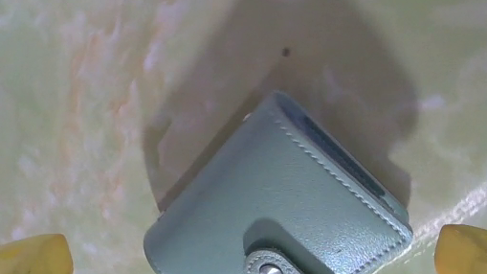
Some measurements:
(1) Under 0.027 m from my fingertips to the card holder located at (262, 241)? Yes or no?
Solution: No.
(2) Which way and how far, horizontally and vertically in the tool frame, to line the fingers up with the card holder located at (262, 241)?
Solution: 0.005 m right, 0.042 m down.
